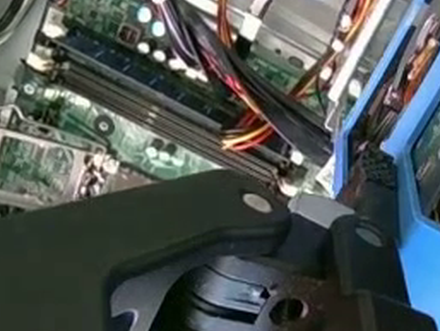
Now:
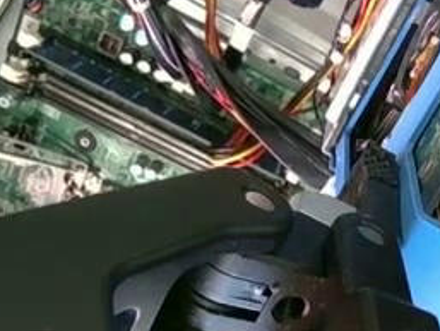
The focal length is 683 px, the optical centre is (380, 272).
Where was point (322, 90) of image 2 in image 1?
[324, 77]
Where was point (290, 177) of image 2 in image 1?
[295, 157]
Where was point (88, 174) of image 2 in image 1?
[106, 156]
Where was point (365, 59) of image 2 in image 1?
[362, 45]
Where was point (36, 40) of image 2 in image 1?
[61, 30]
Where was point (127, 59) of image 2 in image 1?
[144, 48]
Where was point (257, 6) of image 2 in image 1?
out of view
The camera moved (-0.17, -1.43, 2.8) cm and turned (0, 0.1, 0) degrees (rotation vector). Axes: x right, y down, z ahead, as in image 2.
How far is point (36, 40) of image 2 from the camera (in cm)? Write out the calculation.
In image 1: (61, 30)
Lens distortion: small
With the camera's turn undone = (61, 30) rotated by (0, -0.1, 0) degrees = (60, 30)
Parallax in x = 60 − 36 = 24 px
Pixels from centre = 60 − 380 = -320 px
Depth = (focal length × move right − pixels from centre × move ahead) ÷ parallax = (683 × (-0.17) − (-320) × 2.8) ÷ 24 = (-116.11 − (-896)) ÷ 24 = 779.89 ÷ 24 = 32.5 cm
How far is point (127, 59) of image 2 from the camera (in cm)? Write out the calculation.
In image 1: (144, 48)
Lens distortion: small
With the camera's turn undone = (144, 48) rotated by (0, -0.1, 0) degrees = (143, 48)
Parallax in x = 143 − 127 = 16 px
Pixels from centre = 143 − 380 = -237 px
Depth = (focal length × move right − pixels from centre × move ahead) ÷ parallax = (683 × (-0.17) − (-237) × 2.8) ÷ 16 = (-116.11 − (-663.6)) ÷ 16 = 547.49 ÷ 16 = 34.2 cm
